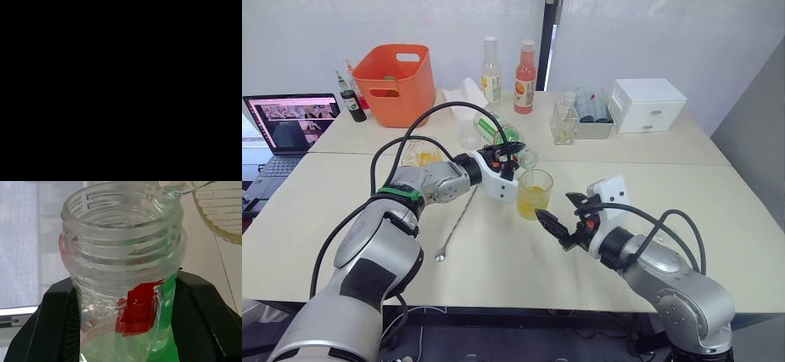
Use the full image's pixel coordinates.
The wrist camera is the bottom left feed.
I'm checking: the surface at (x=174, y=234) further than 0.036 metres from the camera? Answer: yes
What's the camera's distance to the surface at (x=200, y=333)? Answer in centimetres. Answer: 6.9
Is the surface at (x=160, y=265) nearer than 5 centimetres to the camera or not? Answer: no
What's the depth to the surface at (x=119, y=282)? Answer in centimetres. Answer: 7.1
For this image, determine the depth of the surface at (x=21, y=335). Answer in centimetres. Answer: 6.6
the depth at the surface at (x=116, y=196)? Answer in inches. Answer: 3.4
